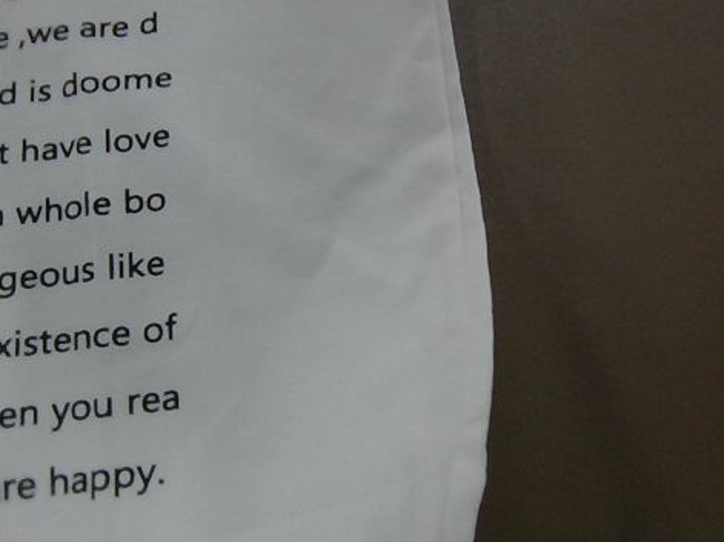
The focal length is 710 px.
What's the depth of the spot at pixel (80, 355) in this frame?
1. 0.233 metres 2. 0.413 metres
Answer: 1
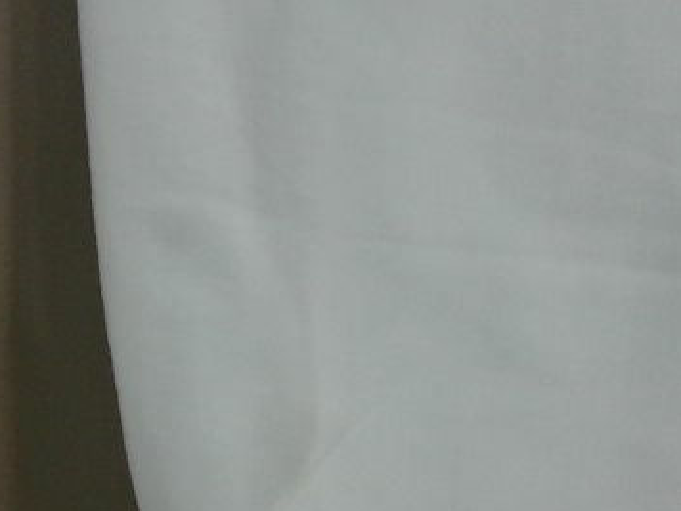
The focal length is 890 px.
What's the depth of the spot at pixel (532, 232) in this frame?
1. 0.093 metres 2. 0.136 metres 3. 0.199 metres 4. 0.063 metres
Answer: 3
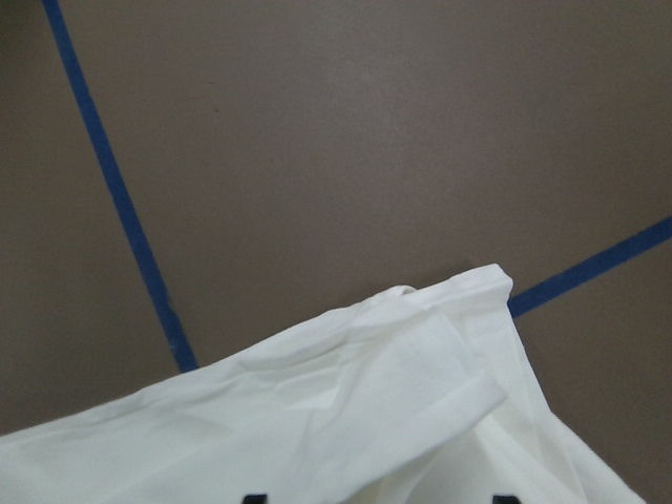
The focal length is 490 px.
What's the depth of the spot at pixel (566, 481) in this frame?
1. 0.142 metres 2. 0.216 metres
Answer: 2
